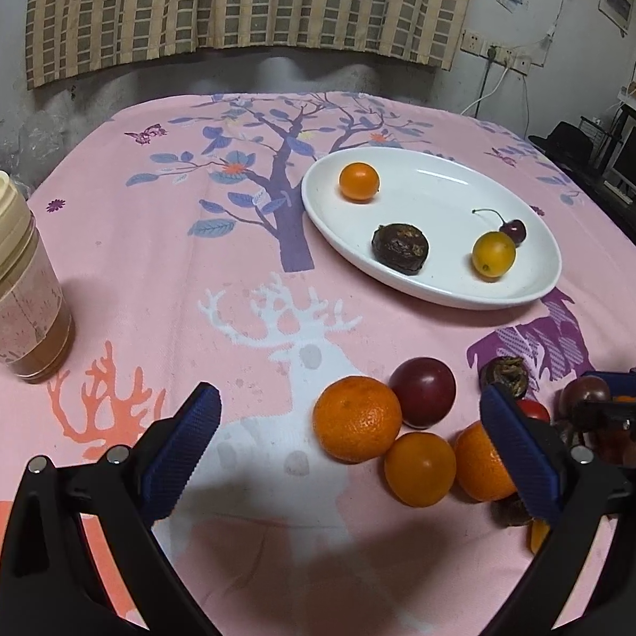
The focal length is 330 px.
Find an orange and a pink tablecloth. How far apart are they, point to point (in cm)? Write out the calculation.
Orange: pixel (356, 419), depth ≈ 14.1 cm
Pink tablecloth: pixel (151, 277), depth ≈ 21.0 cm
Offset in the image plane ≈ 16.4 cm
Depth offset = 21.0 - 14.1 = 6.9 cm
Total distance = √(offset in the image plane² + depth offset²) = √(16.4² + 6.9²) = 17.8 cm
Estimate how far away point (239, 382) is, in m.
0.173
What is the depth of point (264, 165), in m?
0.346
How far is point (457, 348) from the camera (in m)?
0.214
